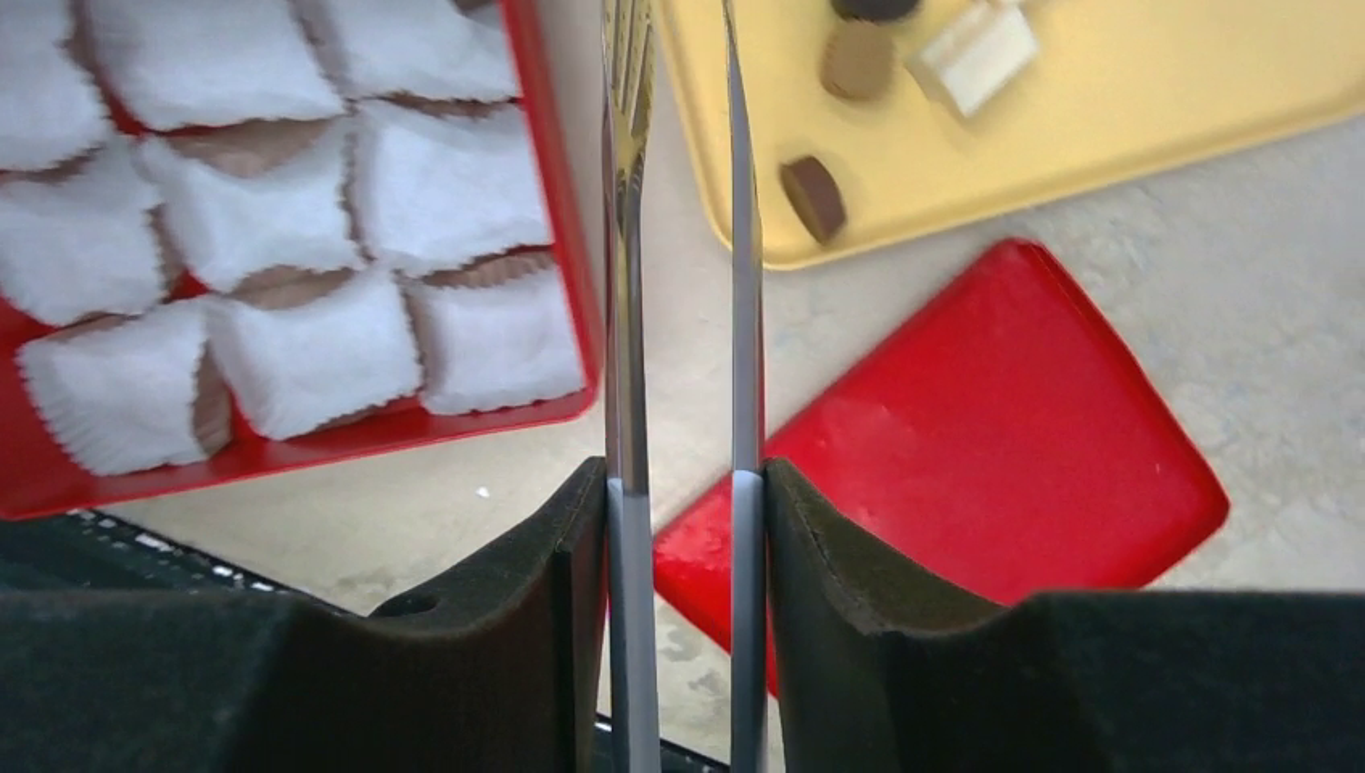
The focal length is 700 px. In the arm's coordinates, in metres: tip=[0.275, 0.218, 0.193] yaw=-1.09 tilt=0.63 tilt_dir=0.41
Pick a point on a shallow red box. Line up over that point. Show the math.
Shallow red box: pixel (49, 487)
Where the gripper would land: (671, 327)
Error right in the image ≈ -0.263 m
Error up in the image ≈ -0.058 m
Image right, in the arm's axes = (cos(yaw), sin(yaw)) = (cos(-1.09), sin(-1.09)) = (0.462, -0.887)
Image up, in the arm's axes = (-sin(yaw), cos(yaw)) = (0.887, 0.462)
Move = error right × image right + error up × image up = -0.263 × (0.462, -0.887) + (-0.058) × (0.887, 0.462) = (-0.173, 0.206) m
Target = tip + move = (0.275, 0.218) + (-0.173, 0.206) = (0.102, 0.424) m
Length of the move = √((-0.173)² + 0.206²) = 0.269 m
Already lined up (within 0.02 m)? 0.269 ≥ 0.02, so no
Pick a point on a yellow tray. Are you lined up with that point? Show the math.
Yellow tray: pixel (1167, 81)
Where the gripper would land: (671, 327)
Error right in the image ≈ 0.215 m
Error up in the image ≈ 0.107 m
Image right, in the arm's axes = (cos(yaw), sin(yaw)) = (cos(-1.09), sin(-1.09)) = (0.462, -0.887)
Image up, in the arm's axes = (-sin(yaw), cos(yaw)) = (0.887, 0.462)
Move = error right × image right + error up × image up = 0.215 × (0.462, -0.887) + 0.107 × (0.887, 0.462) = (0.194, -0.141) m
Target = tip + move = (0.275, 0.218) + (0.194, -0.141) = (0.469, 0.077) m
Length of the move = √(0.194² + (-0.141)²) = 0.240 m
Lined up (within 0.02 m)? 0.240 ≥ 0.02, so no
